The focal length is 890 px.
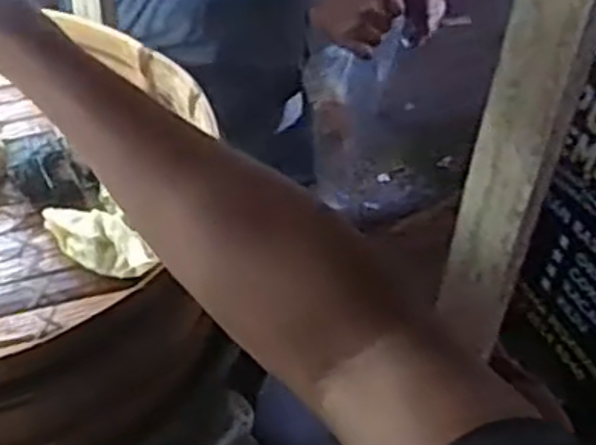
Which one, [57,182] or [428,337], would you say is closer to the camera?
[428,337]

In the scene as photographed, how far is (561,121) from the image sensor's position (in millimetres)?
543

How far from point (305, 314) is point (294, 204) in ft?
0.173

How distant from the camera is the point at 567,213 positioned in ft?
4.852

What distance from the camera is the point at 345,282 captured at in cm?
41.8

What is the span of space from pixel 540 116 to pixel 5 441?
0.368 meters

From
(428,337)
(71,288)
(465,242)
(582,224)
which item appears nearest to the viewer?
(428,337)

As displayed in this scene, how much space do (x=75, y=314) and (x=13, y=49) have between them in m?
0.186

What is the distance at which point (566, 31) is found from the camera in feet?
1.700

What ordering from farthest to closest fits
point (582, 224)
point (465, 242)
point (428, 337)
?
point (582, 224), point (465, 242), point (428, 337)

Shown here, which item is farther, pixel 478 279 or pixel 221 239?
pixel 478 279

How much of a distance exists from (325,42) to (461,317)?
0.510 meters

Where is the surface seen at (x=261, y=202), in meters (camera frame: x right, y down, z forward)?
(-0.019, -0.010, 0.432)

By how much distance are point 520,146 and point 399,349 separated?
0.220 m

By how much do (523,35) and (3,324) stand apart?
1.172 feet

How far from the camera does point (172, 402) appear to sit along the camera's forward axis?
0.542 m

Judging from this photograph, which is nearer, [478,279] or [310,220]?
[310,220]

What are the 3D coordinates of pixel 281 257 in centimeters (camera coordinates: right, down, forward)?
(-0.9, 1.7, 42.5)

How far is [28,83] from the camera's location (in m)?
0.463

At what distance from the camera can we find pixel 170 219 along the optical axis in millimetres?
445

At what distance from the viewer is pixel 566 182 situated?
1455mm

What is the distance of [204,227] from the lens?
438 mm

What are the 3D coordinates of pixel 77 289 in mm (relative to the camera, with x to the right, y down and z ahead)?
(-148, 46, 582)
